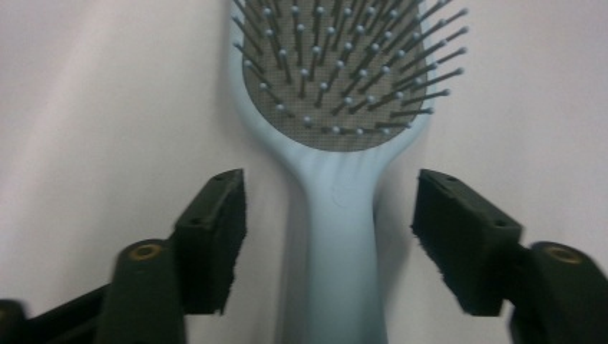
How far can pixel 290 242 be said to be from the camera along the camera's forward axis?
0.106 metres

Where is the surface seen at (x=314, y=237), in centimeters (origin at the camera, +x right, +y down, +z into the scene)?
(0.3, 1.9, 8.8)

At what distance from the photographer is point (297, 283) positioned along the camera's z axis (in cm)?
10.3

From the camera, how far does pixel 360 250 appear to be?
0.278 ft

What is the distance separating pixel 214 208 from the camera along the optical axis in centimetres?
6.7

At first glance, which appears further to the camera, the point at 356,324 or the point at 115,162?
the point at 115,162

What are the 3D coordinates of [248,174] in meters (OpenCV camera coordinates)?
(-0.019, 0.001, 0.110)

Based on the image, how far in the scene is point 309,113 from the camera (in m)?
0.090

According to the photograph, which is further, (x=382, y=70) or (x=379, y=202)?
(x=379, y=202)

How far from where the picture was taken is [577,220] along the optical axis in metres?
0.117

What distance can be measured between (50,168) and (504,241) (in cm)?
13.4

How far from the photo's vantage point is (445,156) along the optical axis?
0.118 metres

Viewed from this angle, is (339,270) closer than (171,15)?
Yes

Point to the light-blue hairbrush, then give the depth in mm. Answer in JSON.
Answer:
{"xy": [337, 135], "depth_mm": 89}

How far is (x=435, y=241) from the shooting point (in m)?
0.082

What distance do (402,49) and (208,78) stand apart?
6.9cm

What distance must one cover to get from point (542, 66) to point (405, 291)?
11.1cm

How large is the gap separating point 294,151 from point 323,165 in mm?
10
